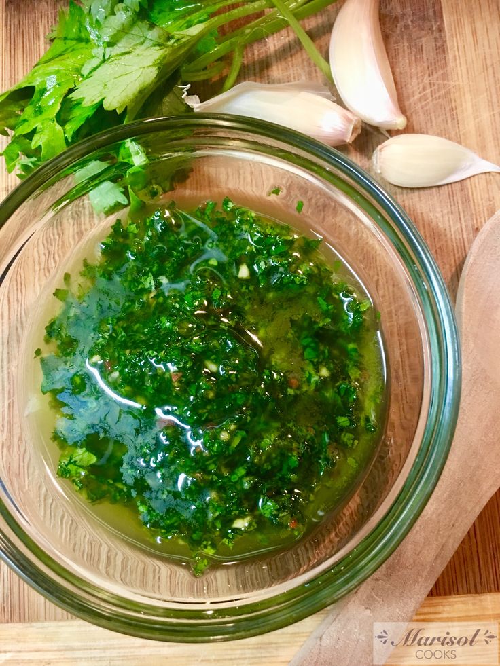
Prompt: Pixel column 225, row 549 is less than 8 cm from camera, true?
1. No
2. Yes
Response: 1

Prompt: How far is the unpeeled garlic clove located at column 287, row 109 from where the picture was taken?
1. 18.8 cm
2. 37.9 cm
Response: 1

Prompt: How far does the camera sit from pixel column 128, row 17?
1. 3.6 cm
2. 7.9 cm
3. 17.2 cm
Response: 3

Prompt: Report the depth value at pixel column 31, row 54.
1. 12.0 cm
2. 7.5 cm
3. 19.2 cm
Response: 3

Prompt: Tell me the distance from the viewpoint to pixel column 405, row 6.
1. 37.3 cm
2. 19.3 cm
Response: 2

Prompt: Quick check: how far is pixel column 225, row 549 from the unpeeled garlic clove located at column 287, row 109?
1. 4.7 cm
2. 1.3 cm
3. 8.6 cm
4. 2.5 cm
Response: 3

